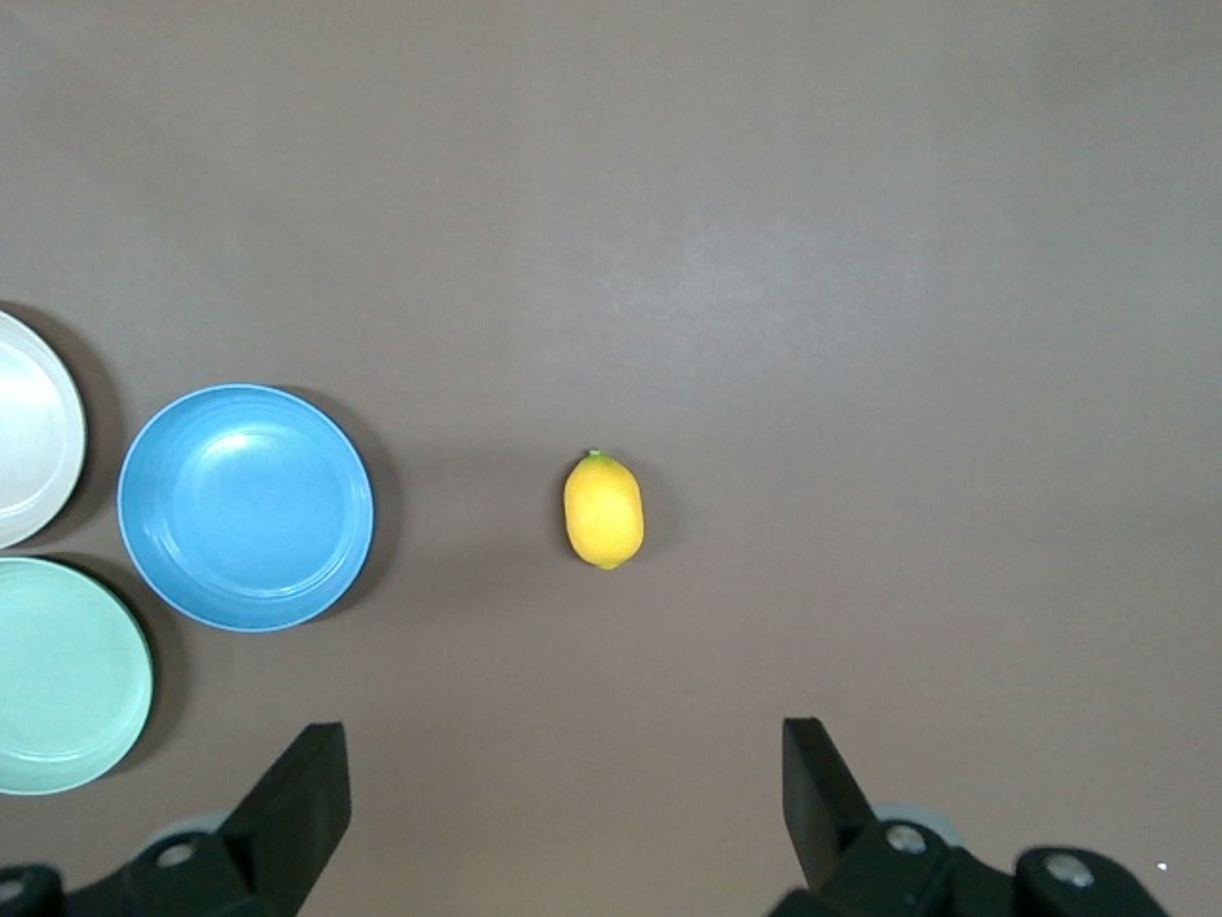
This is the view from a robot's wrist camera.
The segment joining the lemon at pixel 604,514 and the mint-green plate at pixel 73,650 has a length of 45.4 centimeters.
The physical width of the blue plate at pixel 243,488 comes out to 19.7 centimeters.
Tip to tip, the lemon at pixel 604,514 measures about 8.5 centimeters.
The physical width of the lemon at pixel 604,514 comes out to 5.7 centimeters.
